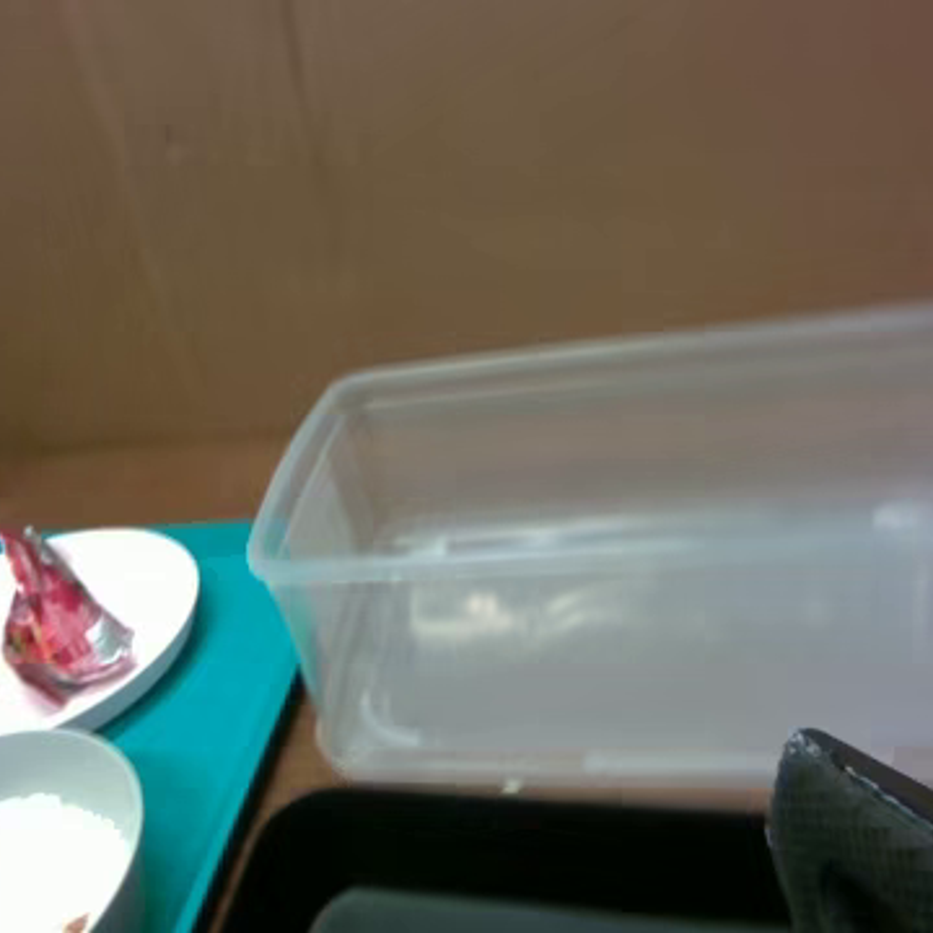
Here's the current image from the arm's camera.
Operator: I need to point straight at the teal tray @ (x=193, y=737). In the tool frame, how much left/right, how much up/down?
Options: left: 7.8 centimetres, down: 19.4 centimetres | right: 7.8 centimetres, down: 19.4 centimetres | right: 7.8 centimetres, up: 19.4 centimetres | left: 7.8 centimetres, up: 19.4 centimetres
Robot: left: 7.8 centimetres, down: 19.4 centimetres
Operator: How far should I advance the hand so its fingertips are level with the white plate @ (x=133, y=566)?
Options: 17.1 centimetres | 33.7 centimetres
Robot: 33.7 centimetres
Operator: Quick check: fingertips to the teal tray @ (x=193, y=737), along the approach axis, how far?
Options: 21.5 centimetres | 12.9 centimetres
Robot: 21.5 centimetres
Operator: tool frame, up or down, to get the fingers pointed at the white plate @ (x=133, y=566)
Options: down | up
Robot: down
